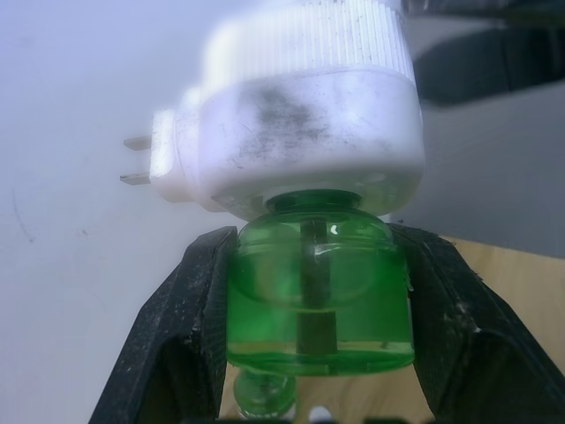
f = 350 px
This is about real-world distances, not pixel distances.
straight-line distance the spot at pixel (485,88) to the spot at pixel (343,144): 9.5 cm
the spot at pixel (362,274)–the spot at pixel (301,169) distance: 2.5 cm
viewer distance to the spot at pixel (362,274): 7.2 cm
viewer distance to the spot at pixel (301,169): 6.6 cm
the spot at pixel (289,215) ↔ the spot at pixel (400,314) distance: 3.2 cm
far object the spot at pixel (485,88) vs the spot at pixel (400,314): The spot at pixel (485,88)
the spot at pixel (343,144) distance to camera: 6.4 cm
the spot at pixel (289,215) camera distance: 7.8 cm
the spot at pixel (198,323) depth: 6.0 cm
